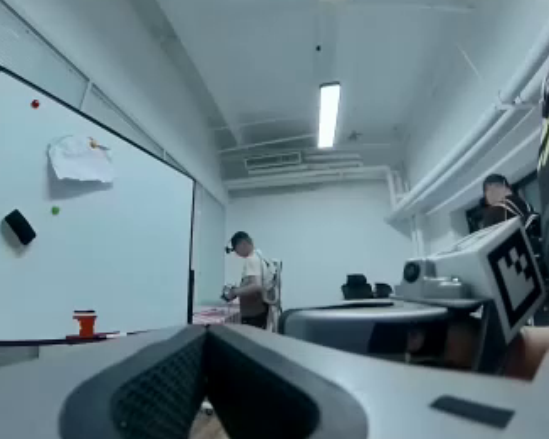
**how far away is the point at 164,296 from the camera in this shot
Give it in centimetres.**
~109.6cm

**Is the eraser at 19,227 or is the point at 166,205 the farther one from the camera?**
the point at 166,205

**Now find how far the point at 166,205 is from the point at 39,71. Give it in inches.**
~47.4in

